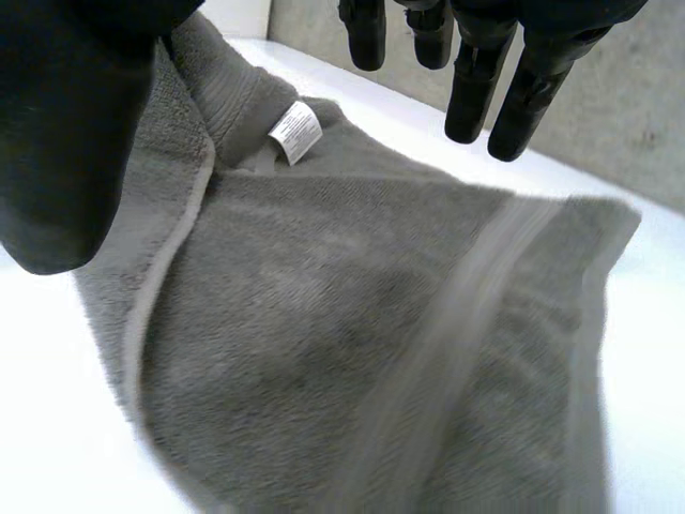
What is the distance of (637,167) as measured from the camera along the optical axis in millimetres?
589

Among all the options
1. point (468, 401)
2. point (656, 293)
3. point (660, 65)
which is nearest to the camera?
point (468, 401)

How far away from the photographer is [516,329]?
0.266 metres

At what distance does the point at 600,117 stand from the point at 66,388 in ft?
2.281

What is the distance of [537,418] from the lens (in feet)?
0.721

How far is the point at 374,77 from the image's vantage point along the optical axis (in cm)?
82.2

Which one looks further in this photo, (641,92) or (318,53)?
(318,53)

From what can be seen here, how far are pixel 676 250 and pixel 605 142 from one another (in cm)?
22.1

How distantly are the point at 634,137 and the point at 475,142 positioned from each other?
21.3 cm

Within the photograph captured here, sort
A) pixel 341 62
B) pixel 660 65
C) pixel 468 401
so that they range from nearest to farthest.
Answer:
1. pixel 468 401
2. pixel 660 65
3. pixel 341 62

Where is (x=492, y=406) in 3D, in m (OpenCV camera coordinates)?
(0.080, 0.080, 0.219)

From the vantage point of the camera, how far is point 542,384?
0.778ft

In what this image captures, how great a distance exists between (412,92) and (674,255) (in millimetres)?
504

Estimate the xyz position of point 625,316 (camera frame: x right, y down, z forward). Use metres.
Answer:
(0.214, 0.047, 0.312)

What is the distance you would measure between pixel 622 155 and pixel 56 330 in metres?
0.693

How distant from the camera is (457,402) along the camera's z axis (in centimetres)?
21.7

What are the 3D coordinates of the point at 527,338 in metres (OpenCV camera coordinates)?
(0.117, 0.053, 0.261)

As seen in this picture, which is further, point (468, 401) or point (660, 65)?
point (660, 65)

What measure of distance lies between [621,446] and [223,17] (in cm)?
94.0

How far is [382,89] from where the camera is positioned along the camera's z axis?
0.784 metres

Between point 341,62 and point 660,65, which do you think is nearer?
point 660,65

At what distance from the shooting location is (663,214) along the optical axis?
0.551 meters

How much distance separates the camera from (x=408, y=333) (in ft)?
0.817
